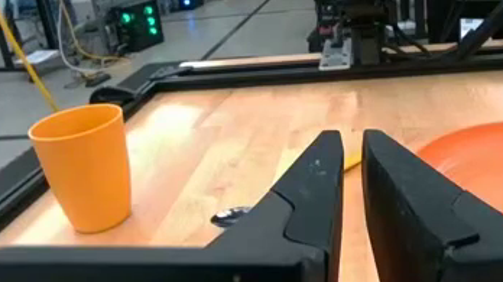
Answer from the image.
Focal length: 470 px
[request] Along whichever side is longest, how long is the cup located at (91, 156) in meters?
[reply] 0.119 m
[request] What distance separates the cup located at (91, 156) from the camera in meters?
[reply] 0.407 m
